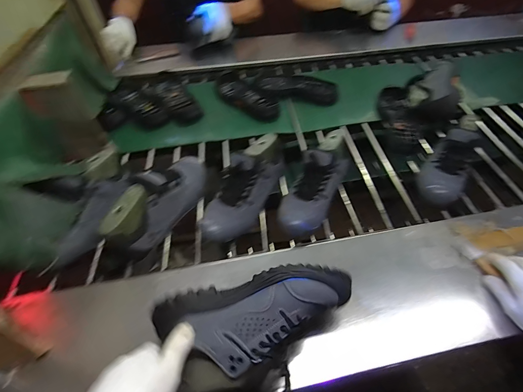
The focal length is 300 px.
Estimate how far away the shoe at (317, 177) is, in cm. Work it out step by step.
Edge pixels: (340, 129), (292, 237)
Actual size across the line of sight ≈ 26.1 cm
Size in pixels = sqrt((340 - 292)^2 + (237 - 129)^2) = 118 px
Depth = focal length * actual size / size in pixels = 300 * 26.1 / 118 = 66.4 cm
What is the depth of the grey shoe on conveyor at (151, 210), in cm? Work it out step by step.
Edge pixels: (195, 157), (110, 245)
Actual size across the line of sight ≈ 27.0 cm
Size in pixels = sqrt((195 - 110)^2 + (245 - 157)^2) = 122 px
Depth = focal length * actual size / size in pixels = 300 * 27.0 / 122 = 66.4 cm
